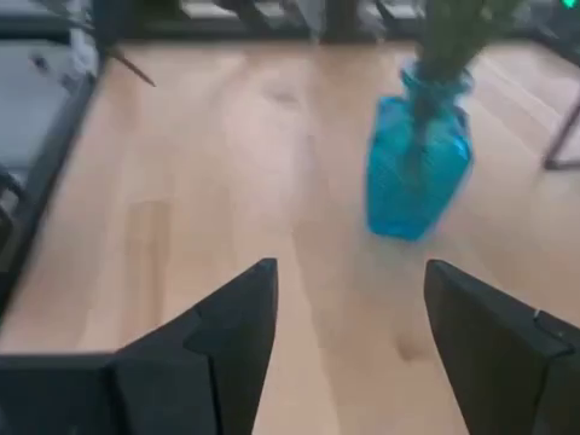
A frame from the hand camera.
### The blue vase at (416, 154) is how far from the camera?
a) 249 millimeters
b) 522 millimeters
a) 249 millimeters

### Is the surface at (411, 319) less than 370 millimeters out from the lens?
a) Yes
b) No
a) Yes

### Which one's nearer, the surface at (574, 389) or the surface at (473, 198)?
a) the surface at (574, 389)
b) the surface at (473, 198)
a) the surface at (574, 389)

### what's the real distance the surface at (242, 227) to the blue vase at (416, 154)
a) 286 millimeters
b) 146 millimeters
b) 146 millimeters

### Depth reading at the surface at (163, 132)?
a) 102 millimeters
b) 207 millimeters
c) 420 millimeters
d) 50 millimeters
c) 420 millimeters

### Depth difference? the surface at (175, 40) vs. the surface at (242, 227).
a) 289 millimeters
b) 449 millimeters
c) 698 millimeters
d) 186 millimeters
a) 289 millimeters

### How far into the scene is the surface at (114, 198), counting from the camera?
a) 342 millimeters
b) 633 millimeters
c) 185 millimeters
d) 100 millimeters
a) 342 millimeters

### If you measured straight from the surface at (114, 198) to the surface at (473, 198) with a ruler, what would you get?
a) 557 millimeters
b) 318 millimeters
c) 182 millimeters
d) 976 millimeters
b) 318 millimeters

